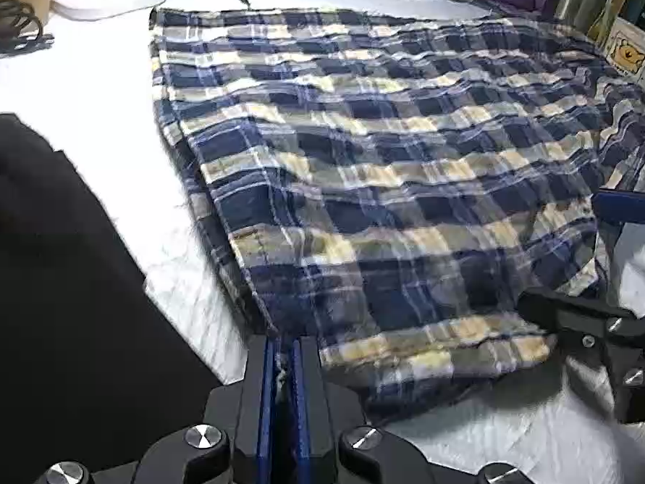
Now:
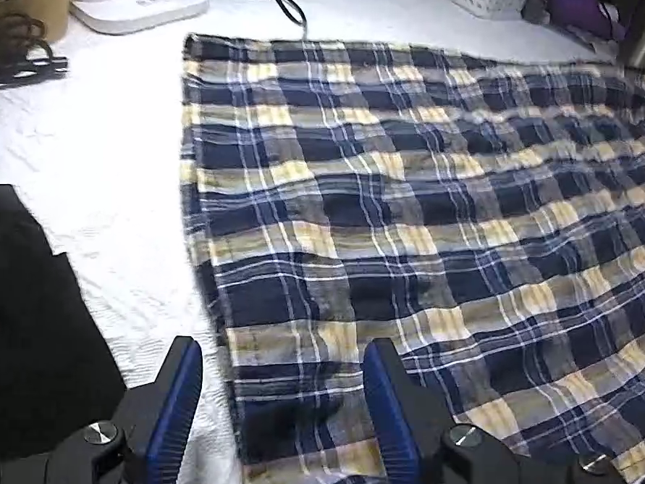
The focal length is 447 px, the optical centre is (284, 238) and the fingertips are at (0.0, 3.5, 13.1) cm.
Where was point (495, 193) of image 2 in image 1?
[414, 102]
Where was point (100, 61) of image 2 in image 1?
[81, 37]
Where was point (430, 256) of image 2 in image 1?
[360, 135]
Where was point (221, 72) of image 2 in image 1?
[181, 34]
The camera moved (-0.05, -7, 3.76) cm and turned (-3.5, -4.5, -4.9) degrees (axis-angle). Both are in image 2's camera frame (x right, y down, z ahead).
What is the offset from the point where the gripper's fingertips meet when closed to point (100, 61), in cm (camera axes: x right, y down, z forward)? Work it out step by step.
Match in image 1: (81, 37)
Lens distortion: too large to triangulate
Depth: about 25.4 cm
Right of the camera: about -11.8 cm
Down from the camera: about -11.3 cm
Offset = (right, down, depth) - fingertips = (-11.8, -11.3, 25.4) - (0.0, 3.5, 13.1) = (-11.8, -14.8, 12.3) cm
Between the fingers? no
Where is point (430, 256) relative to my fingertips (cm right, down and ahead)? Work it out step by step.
Match in image 1: (360, 135)
Lens distortion: small
With the camera's turn undone = (360, 135) rotated by (3.5, 4.5, 4.9) degrees = (408, 112)
Shift in y = 112 - 256 = -144 px
Pixels from centre = 112 - 238 = -126 px
Depth = (focal length * move down - pixels from centre * move ahead) / shift = (447 * (-7) - (-126) * 3.76) / (-144) = (-3129 - (-473.76)) / (-144) = -2655.24 / (-144) = 18.4 cm
Right of the camera: about 6.3 cm
Down from the camera: about 0.8 cm
Offset = (right, down, depth) - fingertips = (6.3, 0.8, 18.4) - (0.0, 3.5, 13.1) = (6.3, -2.7, 5.3) cm
Between the fingers? no
